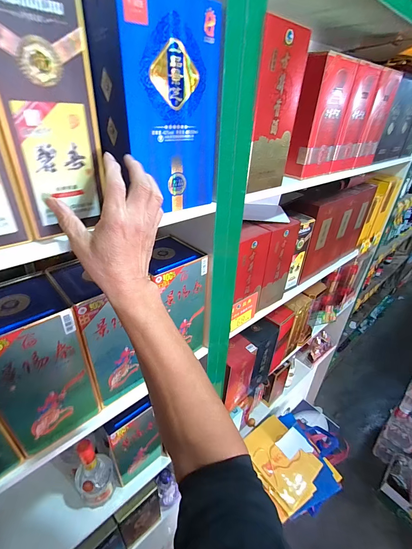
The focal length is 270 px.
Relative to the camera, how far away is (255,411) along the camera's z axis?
141.4 cm

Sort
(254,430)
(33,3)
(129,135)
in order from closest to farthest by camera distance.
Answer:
(33,3) < (129,135) < (254,430)

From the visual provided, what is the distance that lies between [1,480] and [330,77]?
3.291 ft

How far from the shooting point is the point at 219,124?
1.477 ft

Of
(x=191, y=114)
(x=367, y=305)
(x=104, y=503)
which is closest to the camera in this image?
(x=191, y=114)

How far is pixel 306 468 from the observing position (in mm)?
1218

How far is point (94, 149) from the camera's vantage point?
35.0 cm

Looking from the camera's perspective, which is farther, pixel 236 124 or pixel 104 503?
pixel 104 503

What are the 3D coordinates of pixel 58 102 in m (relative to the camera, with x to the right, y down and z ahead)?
(-0.165, -0.191, 0.305)

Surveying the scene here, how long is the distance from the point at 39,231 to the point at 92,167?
0.349ft

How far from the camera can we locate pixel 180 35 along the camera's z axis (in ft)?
1.171

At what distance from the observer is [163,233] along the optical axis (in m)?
0.670

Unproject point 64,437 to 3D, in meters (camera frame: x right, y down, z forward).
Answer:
(-0.267, 0.308, 0.518)

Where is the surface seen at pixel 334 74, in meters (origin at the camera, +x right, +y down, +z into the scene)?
(0.285, -0.445, 0.608)

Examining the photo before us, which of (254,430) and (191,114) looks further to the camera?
(254,430)

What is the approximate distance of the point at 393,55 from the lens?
0.881 metres

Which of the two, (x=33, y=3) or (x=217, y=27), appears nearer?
(x=33, y=3)

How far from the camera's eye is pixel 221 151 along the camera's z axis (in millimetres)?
481

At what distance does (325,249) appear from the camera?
1025 mm

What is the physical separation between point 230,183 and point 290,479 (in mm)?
1263

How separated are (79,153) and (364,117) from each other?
0.819m

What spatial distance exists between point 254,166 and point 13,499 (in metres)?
1.009

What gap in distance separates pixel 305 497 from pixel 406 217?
6.977 ft
